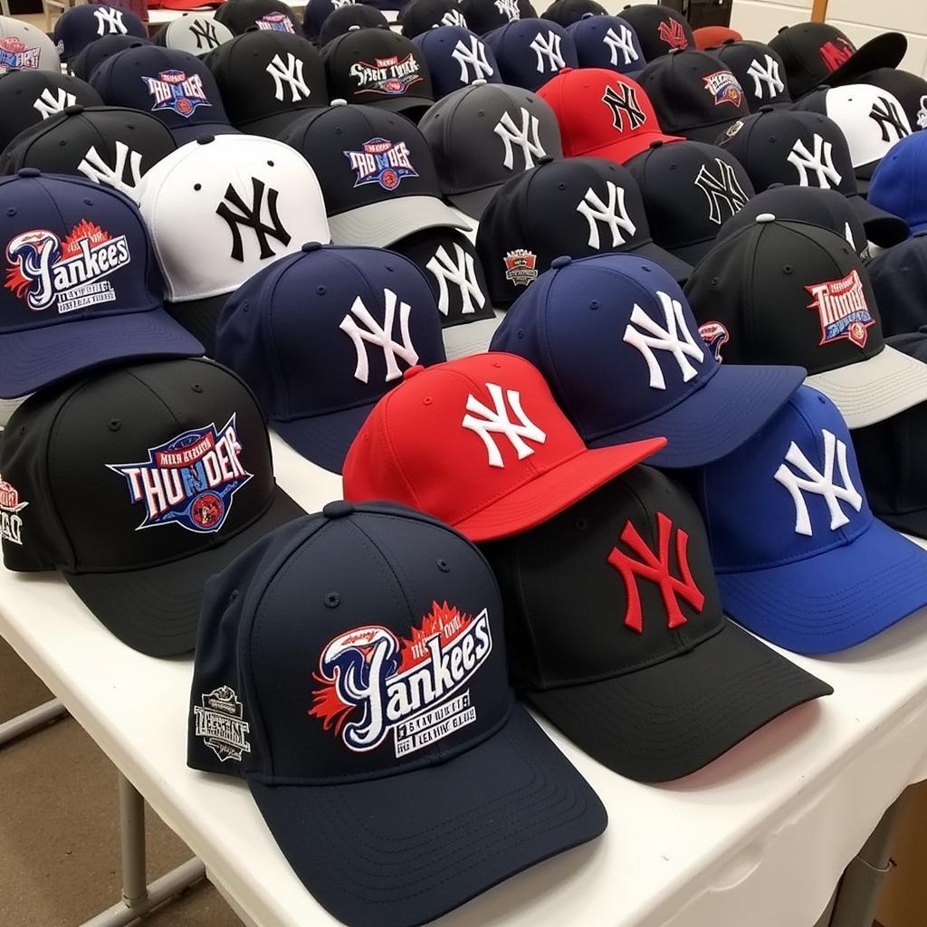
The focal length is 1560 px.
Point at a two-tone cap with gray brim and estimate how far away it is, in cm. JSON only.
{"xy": [372, 172], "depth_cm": 167.8}
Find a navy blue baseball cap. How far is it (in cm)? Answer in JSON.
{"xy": [638, 362], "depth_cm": 123.4}
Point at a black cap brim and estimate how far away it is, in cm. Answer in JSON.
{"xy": [681, 707], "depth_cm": 106.0}
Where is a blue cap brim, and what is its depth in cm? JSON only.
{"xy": [713, 415], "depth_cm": 122.7}
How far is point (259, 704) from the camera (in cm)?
99.3
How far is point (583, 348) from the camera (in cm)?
122.4
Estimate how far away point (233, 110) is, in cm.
207.1
